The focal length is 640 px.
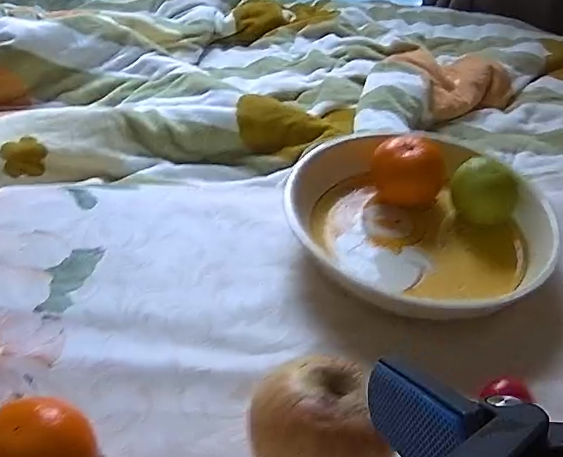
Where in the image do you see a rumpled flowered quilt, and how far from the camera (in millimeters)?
(1, 137), 787 millimeters

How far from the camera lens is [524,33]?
1277 millimetres

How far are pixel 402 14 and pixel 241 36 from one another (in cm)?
37.2

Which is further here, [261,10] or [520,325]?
[261,10]

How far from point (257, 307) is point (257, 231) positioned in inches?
3.00

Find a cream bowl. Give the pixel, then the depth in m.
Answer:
[544, 253], 0.409 m

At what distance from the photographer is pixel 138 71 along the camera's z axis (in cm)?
97.8

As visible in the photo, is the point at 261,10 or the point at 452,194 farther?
the point at 261,10

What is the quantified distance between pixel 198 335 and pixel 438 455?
0.272m

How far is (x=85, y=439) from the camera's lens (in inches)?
10.61

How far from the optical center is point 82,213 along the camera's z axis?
17.94 inches

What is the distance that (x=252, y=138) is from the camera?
0.850 meters

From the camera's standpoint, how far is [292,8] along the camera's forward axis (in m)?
1.314

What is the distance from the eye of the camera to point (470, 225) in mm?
456

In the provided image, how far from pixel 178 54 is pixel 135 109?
11.26 inches

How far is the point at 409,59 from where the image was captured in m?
1.035

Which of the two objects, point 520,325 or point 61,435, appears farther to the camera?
point 520,325

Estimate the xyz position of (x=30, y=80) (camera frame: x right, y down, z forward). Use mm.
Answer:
(-384, -231, 915)

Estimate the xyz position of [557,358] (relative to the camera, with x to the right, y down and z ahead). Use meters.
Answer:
(0.174, 0.079, 0.366)

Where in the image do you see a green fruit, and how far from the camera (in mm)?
(484, 190), 430 mm

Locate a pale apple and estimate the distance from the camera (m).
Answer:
(315,425), 0.258 m
